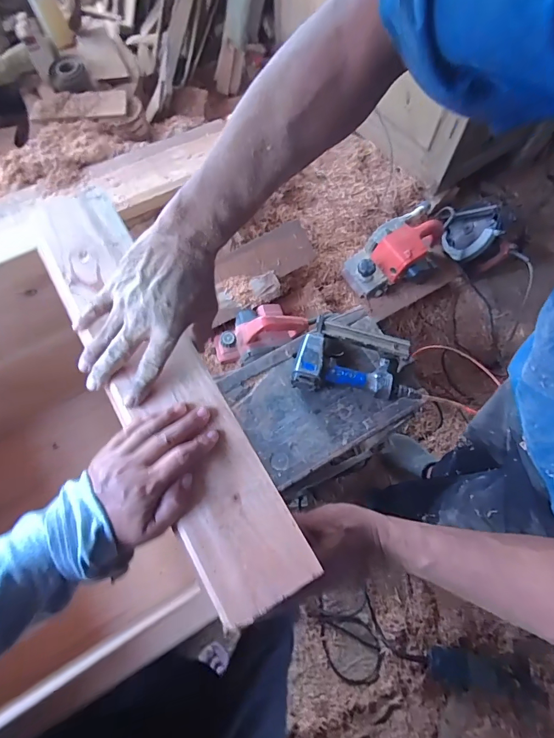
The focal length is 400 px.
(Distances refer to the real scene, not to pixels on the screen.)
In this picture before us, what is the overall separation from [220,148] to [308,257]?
910 mm

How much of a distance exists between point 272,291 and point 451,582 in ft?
2.925

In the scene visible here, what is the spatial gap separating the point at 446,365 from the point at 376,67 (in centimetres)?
123.0

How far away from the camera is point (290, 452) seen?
789mm

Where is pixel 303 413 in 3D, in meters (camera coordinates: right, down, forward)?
(0.055, 0.092, 0.814)

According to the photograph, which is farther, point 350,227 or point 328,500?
point 350,227

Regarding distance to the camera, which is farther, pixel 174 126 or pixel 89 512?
pixel 174 126

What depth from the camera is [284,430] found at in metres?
0.804

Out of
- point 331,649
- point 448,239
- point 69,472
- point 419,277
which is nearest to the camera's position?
point 69,472

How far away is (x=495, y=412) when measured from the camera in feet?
2.510

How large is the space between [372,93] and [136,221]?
93.7 centimetres

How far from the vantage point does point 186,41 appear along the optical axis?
68.59 inches

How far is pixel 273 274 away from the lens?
1149mm

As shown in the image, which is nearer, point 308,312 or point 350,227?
point 308,312

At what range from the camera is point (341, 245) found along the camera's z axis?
1.344 m

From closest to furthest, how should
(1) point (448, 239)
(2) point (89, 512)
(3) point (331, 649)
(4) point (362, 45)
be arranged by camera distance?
(4) point (362, 45) → (2) point (89, 512) → (3) point (331, 649) → (1) point (448, 239)

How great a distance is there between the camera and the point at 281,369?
0.848 metres

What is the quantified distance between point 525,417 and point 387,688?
103.5 cm

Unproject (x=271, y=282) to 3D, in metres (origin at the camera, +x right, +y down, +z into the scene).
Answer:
(-0.015, -0.249, 1.134)

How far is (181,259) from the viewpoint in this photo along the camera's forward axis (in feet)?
1.099

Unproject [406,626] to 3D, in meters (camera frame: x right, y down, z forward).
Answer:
(0.357, 0.708, 1.090)

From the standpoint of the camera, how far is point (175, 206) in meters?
0.326

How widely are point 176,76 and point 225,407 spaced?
2.043m
